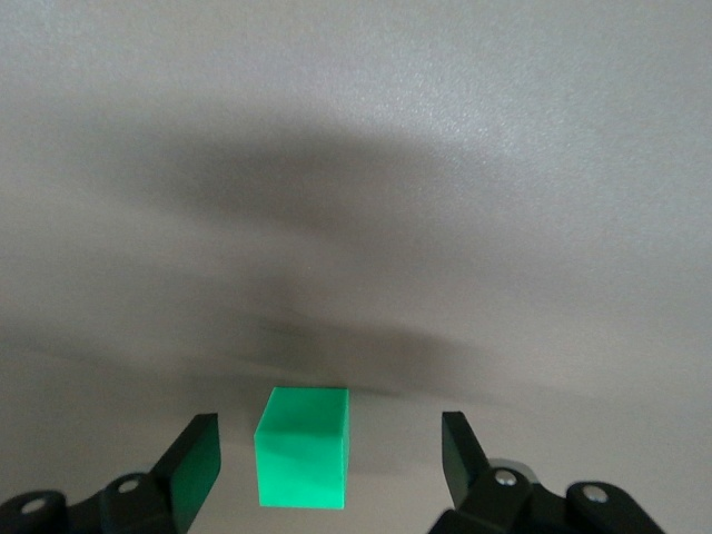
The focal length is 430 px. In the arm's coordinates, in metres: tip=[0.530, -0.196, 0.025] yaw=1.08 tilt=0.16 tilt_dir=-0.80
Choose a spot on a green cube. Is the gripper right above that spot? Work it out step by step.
Green cube: pixel (302, 446)
Where the gripper would land: (332, 411)
Offset right in the picture: about -0.010 m
Offset up in the picture: about -0.009 m
Picture right, in the arm's axes = (cos(yaw), sin(yaw)) = (cos(1.08), sin(1.08)) = (0.471, 0.882)
Picture up, in the arm's axes = (-sin(yaw), cos(yaw)) = (-0.882, 0.471)
Move = offset right * picture right + offset up * picture up = -0.010 * (0.471, 0.882) + (-0.009) * (-0.882, 0.471) = (0.003, -0.013) m
Target = tip + move = (0.530, -0.196) + (0.003, -0.013) = (0.533, -0.209) m
Length of the move = sqrt(0.003^2 + (-0.013)^2) = 0.013 m
Lined up (within 0.02 m)? 0.013 < 0.02, so yes
